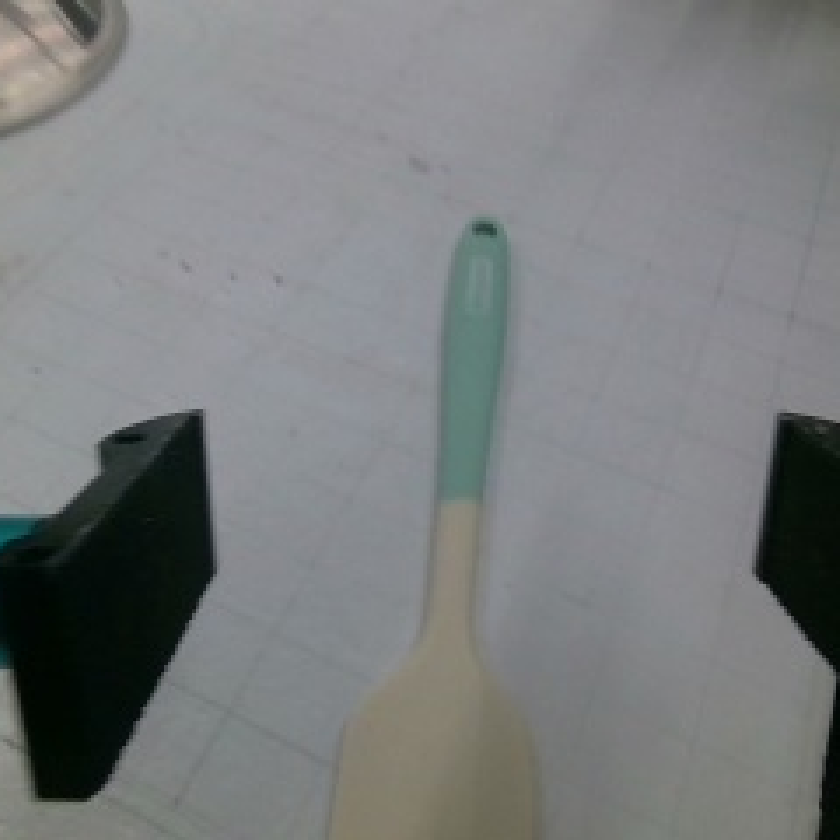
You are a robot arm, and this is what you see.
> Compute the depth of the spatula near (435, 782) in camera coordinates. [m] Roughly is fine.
0.16
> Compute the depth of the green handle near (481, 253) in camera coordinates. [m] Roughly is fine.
0.25
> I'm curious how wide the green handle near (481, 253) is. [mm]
16
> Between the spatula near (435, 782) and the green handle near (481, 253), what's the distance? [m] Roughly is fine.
0.16
